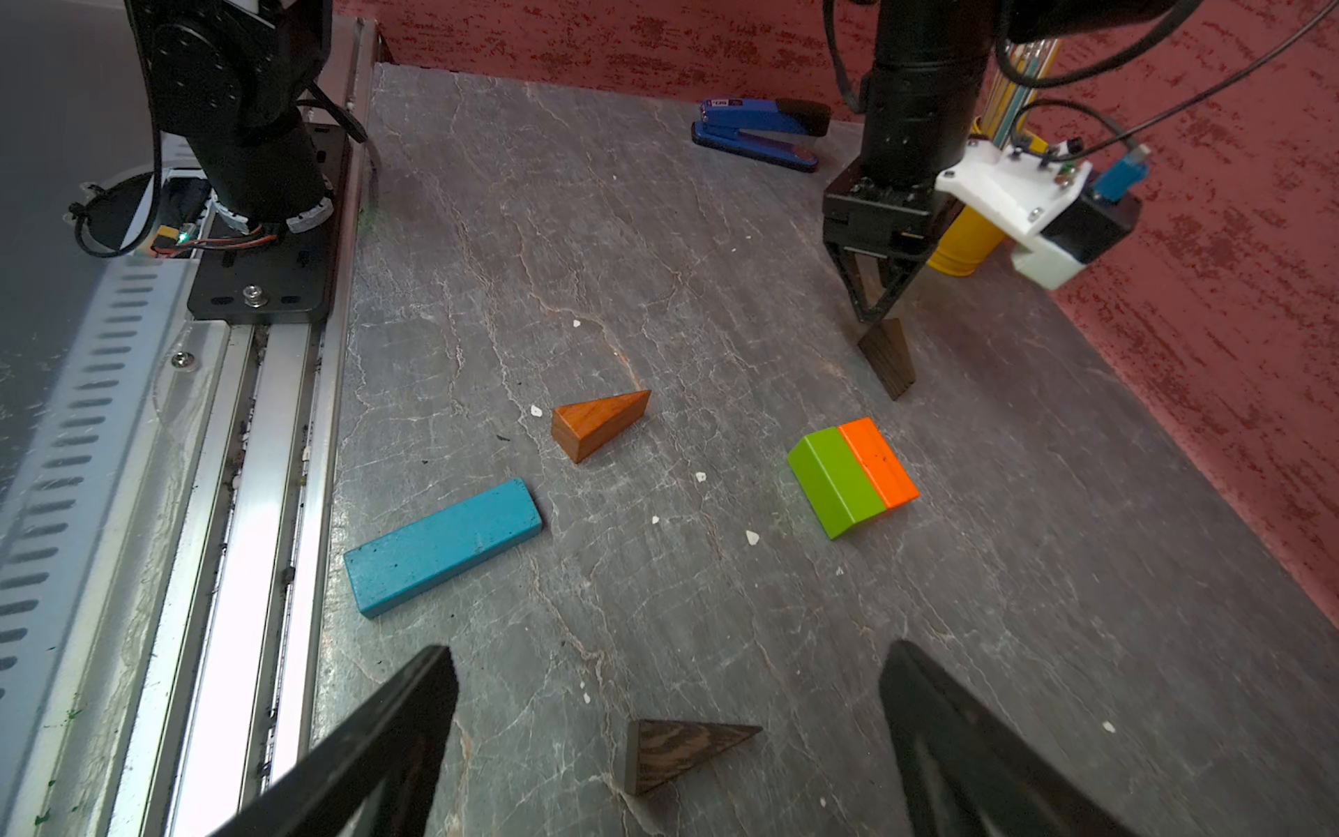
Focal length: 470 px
The real-world width of the green block at (844,498) is close to 3.9 cm.
The depth of the orange block at (876,457) is 31.7 cm.
The green block at (844,498) has a depth from the camera of 29.4 cm.
